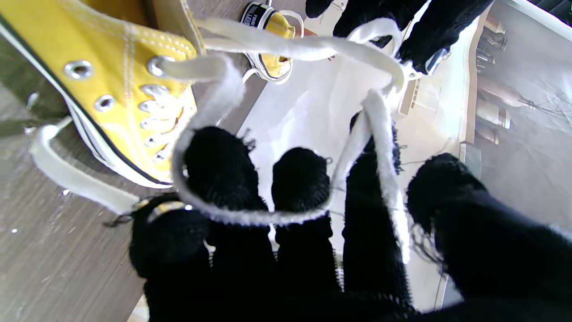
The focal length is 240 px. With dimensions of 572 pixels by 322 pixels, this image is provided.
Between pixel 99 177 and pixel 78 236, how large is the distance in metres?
0.06

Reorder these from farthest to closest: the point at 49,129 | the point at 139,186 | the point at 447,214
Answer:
the point at 139,186 > the point at 49,129 > the point at 447,214

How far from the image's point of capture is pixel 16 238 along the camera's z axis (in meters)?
0.15

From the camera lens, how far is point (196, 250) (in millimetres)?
69

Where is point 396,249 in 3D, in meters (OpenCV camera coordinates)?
(0.037, 0.028, 0.080)

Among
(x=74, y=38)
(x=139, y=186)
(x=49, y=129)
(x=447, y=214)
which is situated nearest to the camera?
(x=447, y=214)

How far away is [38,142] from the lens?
0.13 meters

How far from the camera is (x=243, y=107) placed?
0.50m

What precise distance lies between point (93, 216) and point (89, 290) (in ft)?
0.36

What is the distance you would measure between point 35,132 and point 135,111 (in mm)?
58

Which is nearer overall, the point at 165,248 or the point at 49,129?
the point at 165,248

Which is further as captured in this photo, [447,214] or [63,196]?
[63,196]

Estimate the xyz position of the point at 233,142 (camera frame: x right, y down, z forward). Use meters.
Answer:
(-0.015, -0.007, 0.074)

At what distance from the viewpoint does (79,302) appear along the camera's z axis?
0.25 metres

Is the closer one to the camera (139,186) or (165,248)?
(165,248)

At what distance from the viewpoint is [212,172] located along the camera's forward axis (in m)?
0.07

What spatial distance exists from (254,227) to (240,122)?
47.2 cm

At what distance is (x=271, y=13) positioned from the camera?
0.978ft

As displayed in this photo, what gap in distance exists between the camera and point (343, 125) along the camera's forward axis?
57.4cm

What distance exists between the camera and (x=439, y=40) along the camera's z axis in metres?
0.14

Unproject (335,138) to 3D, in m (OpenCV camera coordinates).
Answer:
(0.120, -0.061, 0.565)

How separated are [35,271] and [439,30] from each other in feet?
1.03

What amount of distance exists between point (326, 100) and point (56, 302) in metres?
0.56
